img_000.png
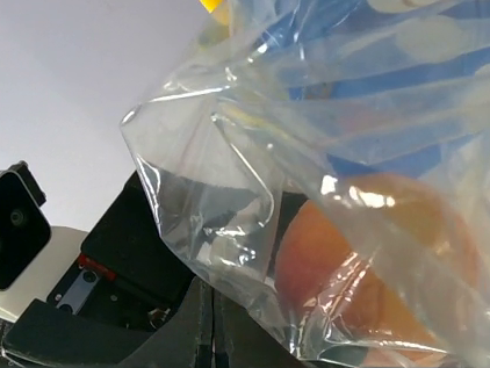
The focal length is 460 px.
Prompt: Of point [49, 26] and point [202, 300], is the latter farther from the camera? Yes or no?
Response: No

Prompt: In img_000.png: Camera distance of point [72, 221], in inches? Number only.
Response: 26.6

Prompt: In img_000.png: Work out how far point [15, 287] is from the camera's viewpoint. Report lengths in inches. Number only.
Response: 8.1

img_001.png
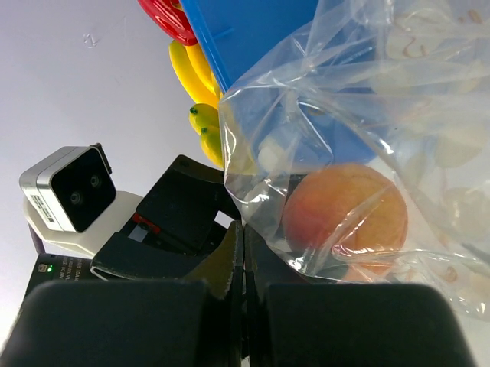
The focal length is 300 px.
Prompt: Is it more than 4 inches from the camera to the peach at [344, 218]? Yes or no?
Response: Yes

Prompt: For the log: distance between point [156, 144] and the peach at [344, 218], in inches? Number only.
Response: 19.7

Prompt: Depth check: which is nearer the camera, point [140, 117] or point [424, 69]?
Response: point [424, 69]

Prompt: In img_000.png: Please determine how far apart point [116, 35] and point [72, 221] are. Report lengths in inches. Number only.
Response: 11.2

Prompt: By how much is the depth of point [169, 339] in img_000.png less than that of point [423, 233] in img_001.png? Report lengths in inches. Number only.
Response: 3.7

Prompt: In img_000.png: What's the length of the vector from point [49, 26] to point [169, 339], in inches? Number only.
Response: 21.7

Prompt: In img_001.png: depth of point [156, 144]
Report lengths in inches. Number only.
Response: 23.1

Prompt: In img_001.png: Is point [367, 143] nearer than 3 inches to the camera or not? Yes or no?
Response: No

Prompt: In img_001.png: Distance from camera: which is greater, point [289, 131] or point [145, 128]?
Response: point [145, 128]

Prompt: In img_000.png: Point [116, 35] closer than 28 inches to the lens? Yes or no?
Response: Yes

